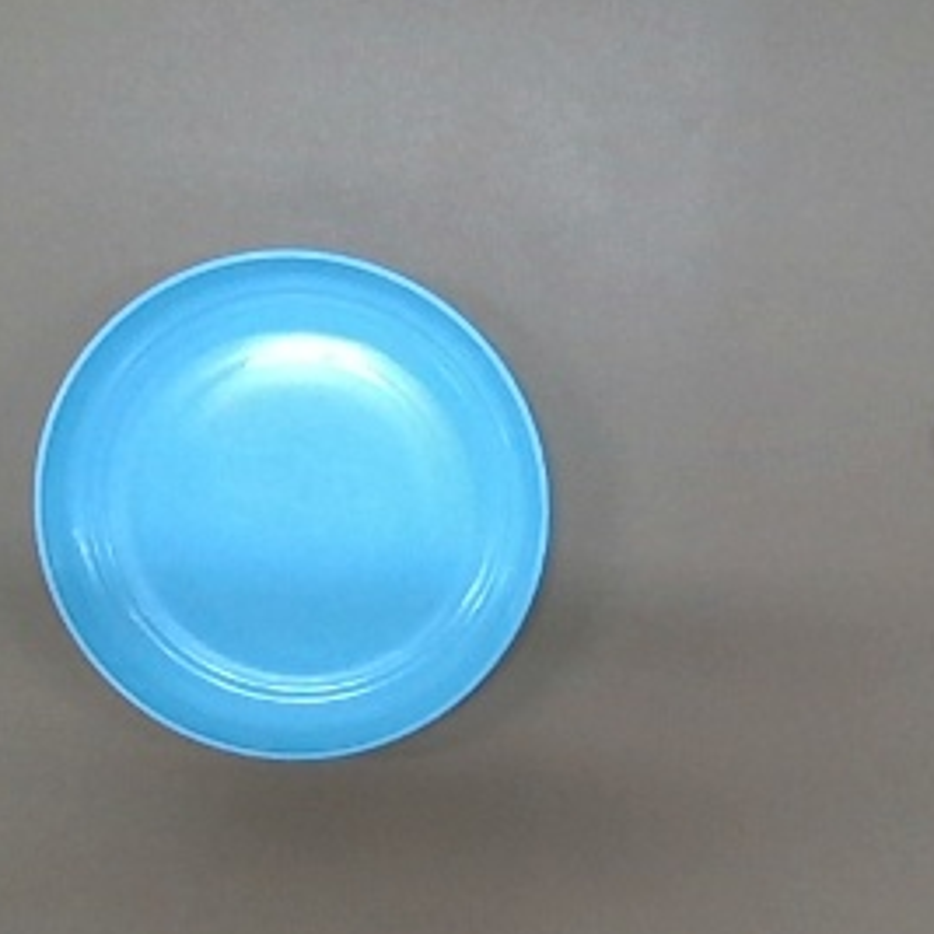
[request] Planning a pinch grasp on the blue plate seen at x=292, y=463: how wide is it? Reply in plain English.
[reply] Roughly 19.7 cm.
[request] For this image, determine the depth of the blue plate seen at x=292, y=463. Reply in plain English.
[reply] Roughly 53.7 cm.
